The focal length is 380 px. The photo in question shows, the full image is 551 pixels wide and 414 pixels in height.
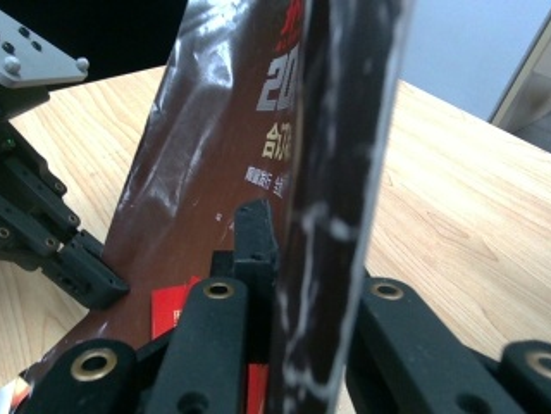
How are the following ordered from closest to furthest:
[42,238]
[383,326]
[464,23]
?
1. [383,326]
2. [42,238]
3. [464,23]

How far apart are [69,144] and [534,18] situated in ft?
4.663

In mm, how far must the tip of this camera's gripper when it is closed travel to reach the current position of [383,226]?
208

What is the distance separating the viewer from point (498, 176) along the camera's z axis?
0.368 metres

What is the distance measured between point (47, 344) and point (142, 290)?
7.2 cm

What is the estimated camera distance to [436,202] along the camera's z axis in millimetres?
331

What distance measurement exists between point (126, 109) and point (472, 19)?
1.377 m

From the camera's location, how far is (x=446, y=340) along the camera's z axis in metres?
0.061

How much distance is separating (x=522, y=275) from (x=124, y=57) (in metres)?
1.540

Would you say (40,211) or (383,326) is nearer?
(383,326)

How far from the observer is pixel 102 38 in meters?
1.336

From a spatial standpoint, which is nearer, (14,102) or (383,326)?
(383,326)

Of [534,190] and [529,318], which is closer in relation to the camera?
[529,318]

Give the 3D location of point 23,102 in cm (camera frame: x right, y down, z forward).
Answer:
(-11.0, -4.6, 15.4)

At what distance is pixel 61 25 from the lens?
1.209m

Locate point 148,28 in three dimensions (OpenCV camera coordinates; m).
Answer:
(-0.496, -0.698, 1.423)

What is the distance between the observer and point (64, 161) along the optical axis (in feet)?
1.059

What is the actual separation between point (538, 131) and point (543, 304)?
1655 millimetres

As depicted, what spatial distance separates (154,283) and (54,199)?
0.245 feet

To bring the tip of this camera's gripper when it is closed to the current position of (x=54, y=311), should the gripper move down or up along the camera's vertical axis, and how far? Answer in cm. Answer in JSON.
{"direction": "down", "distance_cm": 5.8}

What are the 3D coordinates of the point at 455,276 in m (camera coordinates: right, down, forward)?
(0.127, 0.049, 0.274)

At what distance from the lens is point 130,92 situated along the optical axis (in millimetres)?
421

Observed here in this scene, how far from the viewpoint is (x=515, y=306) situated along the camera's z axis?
26.2 cm

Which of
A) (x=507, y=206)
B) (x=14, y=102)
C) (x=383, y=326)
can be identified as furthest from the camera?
(x=507, y=206)

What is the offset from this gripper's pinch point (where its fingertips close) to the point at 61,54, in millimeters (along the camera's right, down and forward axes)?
(-103, -80, 58)

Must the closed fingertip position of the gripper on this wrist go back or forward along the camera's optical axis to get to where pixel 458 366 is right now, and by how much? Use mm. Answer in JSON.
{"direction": "back", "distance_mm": 57}

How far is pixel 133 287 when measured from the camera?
194 mm
